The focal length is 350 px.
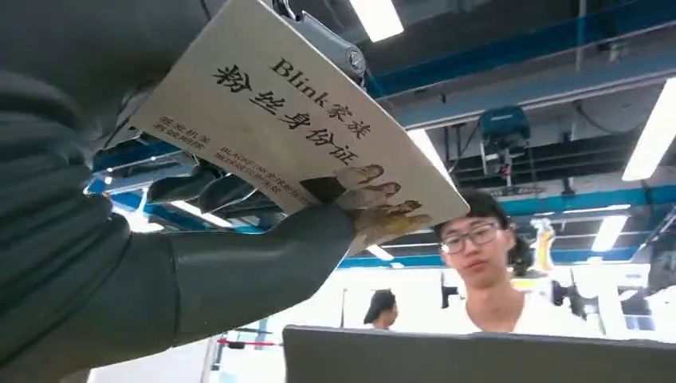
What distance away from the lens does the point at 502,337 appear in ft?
0.634

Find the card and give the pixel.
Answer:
(294, 135)

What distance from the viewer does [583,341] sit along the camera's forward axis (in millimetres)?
180
